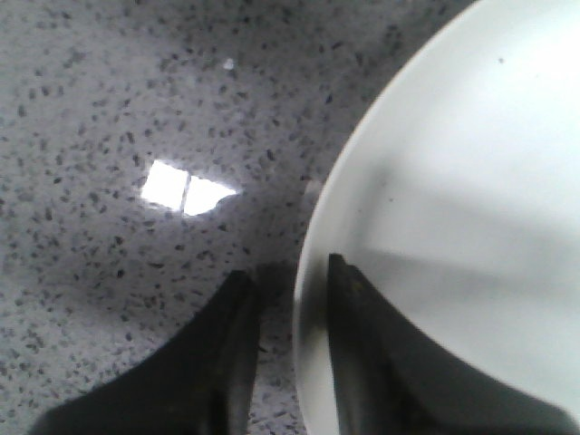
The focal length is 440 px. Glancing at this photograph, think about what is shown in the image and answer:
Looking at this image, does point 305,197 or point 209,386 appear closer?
point 209,386

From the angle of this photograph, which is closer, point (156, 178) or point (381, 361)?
point (381, 361)

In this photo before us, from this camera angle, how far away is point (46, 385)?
13.3 centimetres

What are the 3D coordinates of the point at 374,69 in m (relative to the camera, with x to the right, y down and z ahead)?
(0.022, -0.034, 0.118)

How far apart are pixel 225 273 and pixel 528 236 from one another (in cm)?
8.5

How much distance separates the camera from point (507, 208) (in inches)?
4.75

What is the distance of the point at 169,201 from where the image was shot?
124 millimetres

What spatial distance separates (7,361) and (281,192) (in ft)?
0.313

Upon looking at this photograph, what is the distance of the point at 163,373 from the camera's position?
0.233 feet

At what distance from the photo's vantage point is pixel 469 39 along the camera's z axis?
0.109m

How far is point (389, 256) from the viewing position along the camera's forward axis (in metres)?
0.122

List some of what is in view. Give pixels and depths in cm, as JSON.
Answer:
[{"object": "round white plate", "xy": [471, 181], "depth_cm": 11.9}]

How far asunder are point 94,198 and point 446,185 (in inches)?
3.79

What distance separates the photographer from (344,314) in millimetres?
101

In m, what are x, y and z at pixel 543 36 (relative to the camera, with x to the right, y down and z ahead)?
(0.063, -0.040, 0.112)

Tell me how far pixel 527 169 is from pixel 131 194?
0.352 ft

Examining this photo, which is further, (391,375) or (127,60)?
(127,60)

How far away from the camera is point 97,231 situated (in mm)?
125
